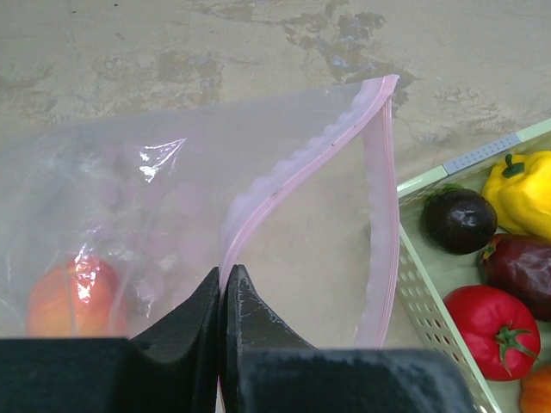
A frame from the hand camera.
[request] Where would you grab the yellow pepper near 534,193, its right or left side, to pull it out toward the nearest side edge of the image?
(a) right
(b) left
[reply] (a) right
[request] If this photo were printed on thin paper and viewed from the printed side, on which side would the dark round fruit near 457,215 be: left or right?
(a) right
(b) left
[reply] (a) right
